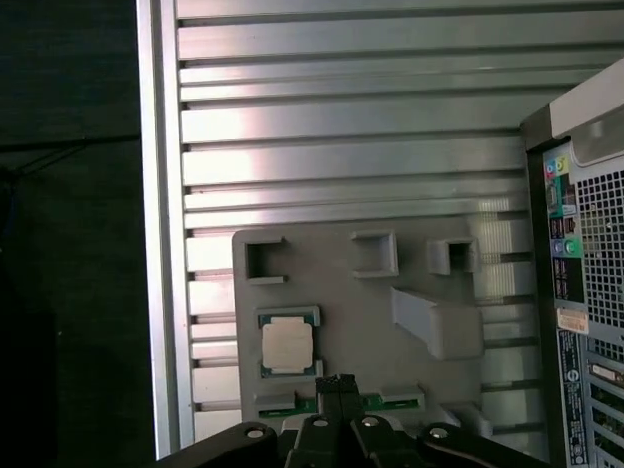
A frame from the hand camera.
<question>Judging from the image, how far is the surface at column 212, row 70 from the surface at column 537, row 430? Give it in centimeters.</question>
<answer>The surface at column 212, row 70 and the surface at column 537, row 430 are 45.3 centimetres apart.</answer>
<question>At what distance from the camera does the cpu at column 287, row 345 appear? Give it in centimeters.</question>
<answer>The distance from the camera to the cpu at column 287, row 345 is 34.1 centimetres.</answer>
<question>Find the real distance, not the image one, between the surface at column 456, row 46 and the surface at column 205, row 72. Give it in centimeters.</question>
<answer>The surface at column 456, row 46 and the surface at column 205, row 72 are 24.1 centimetres apart.</answer>
